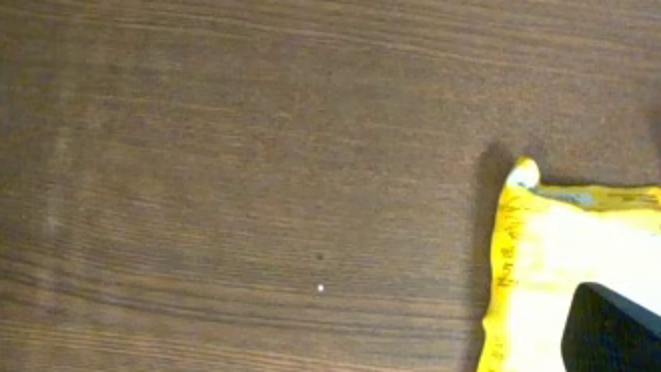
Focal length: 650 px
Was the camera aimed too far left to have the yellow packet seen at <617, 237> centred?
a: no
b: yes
b
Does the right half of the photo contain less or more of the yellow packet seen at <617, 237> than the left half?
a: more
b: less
a
